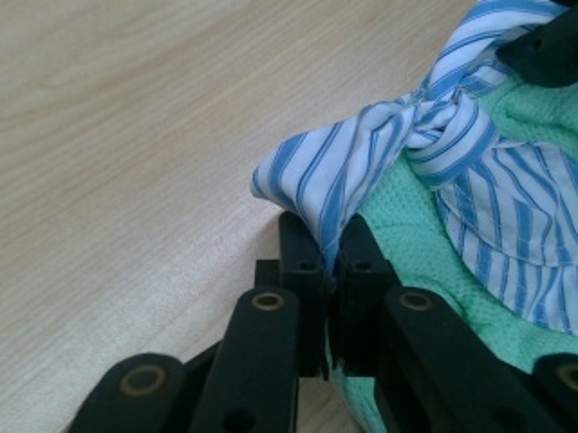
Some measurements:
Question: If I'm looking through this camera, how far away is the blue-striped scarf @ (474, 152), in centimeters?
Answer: 9.7 cm from the camera.

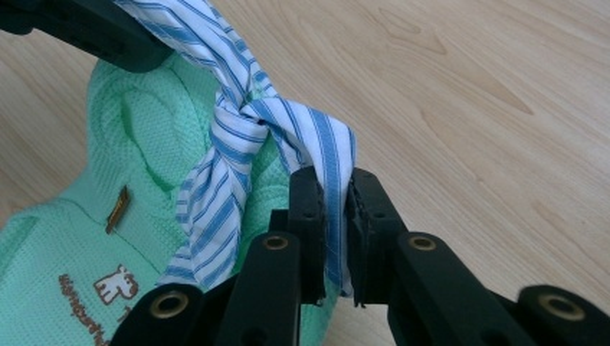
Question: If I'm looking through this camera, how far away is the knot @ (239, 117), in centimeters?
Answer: 8.8 cm from the camera.

